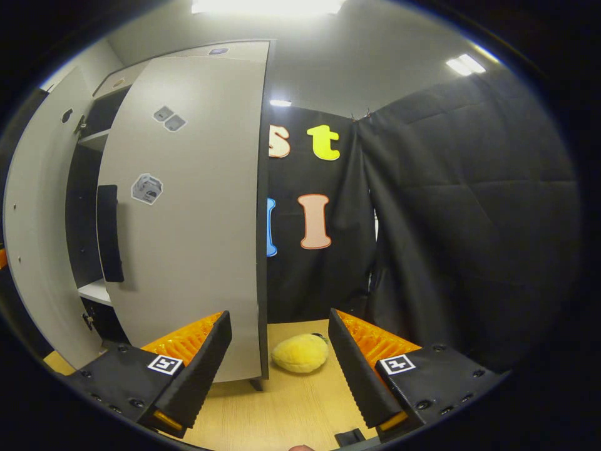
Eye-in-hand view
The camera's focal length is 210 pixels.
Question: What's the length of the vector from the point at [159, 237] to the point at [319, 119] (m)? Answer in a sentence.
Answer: In the real scene, the point at [159, 237] and the point at [319, 119] are separated by 1.211 meters, point to point.

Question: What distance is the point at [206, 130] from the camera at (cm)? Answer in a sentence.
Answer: The camera is separated from the point at [206, 130] by 23.1 centimeters.

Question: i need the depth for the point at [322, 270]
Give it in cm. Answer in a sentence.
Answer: Looking through the camera, the point at [322, 270] is about 102.8 centimeters away.

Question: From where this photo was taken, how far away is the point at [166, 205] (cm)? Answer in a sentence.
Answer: The distance between the lens and the point at [166, 205] is 21.5 centimeters.

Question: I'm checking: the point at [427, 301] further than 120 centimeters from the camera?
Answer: No

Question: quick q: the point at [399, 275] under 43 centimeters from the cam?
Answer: No

